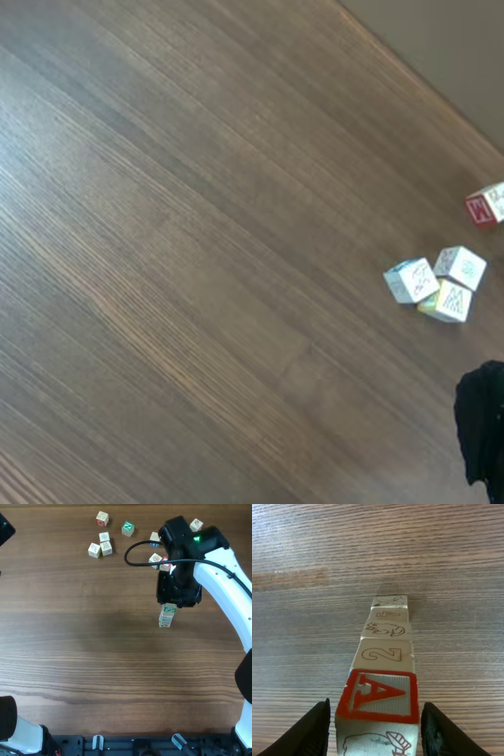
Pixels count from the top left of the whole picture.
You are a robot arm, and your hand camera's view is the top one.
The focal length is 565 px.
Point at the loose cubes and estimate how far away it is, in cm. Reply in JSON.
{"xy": [458, 277], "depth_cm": 50.0}
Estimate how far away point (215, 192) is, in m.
0.502
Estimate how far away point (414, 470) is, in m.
0.483
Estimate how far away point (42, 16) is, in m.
0.506
